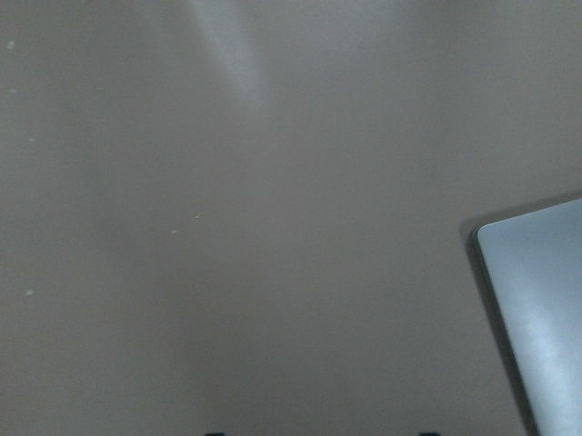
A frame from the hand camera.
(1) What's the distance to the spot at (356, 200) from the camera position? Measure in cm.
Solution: 37.5 cm, roughly.
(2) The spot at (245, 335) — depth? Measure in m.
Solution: Looks like 0.360 m.
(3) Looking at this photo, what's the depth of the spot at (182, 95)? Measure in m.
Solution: Around 0.374 m.
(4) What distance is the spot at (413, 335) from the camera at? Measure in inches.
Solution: Roughly 14.5 in.
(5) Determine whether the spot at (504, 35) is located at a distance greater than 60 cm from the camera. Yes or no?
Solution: no
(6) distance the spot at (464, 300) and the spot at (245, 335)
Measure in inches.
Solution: Roughly 7.6 in in a straight line.
